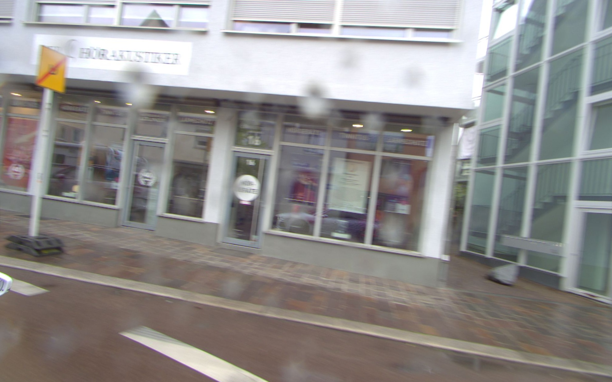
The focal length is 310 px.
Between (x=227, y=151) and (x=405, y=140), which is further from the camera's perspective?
(x=227, y=151)

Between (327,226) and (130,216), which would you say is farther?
(327,226)

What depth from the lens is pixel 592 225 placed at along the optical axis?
8752 millimetres

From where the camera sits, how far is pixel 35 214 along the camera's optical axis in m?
8.26

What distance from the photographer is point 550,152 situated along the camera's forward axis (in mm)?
11702

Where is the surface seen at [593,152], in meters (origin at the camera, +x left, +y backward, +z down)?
(-7.14, -7.85, -1.13)

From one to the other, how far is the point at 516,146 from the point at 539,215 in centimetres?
276

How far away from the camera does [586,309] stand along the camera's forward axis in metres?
6.63

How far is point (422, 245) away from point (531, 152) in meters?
6.05

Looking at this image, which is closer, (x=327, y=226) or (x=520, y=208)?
(x=327, y=226)

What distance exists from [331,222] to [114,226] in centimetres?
636

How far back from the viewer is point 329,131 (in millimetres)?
7078

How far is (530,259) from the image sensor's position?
10.4 meters

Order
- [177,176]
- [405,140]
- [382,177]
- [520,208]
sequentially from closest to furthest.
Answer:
1. [405,140]
2. [382,177]
3. [520,208]
4. [177,176]

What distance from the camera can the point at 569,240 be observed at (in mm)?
8081

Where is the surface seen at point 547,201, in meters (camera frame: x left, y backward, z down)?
(-8.87, -11.62, 0.08)

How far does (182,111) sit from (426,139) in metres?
6.49

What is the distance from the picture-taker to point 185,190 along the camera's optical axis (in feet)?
49.2

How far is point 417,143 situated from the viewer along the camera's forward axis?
6.81 metres

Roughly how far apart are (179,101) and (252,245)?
363 centimetres

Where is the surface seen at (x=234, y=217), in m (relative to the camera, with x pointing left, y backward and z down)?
(1.97, -8.52, 0.47)

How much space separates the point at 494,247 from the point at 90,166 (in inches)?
489

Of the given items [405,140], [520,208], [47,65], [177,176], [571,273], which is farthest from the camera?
[177,176]
